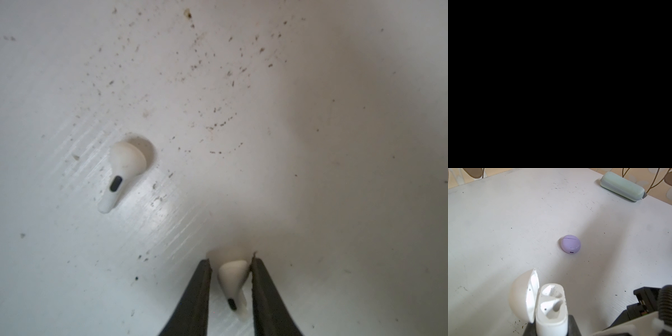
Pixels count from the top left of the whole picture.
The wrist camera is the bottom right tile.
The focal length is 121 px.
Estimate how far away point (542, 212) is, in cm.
37.4
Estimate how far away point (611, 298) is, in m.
0.24
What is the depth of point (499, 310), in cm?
20.4
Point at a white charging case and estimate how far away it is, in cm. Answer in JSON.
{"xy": [552, 332], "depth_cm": 6.8}
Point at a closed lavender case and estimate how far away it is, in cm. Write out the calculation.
Position in the image: (570, 244)
Opposite edges: (559, 244), (580, 244)
Apparent span = 580 - 559 = 21 px
Physical span ≈ 5.1 cm
Depth = focal length * physical span / apparent span = 121 * 5.1 / 21 = 29.4 cm
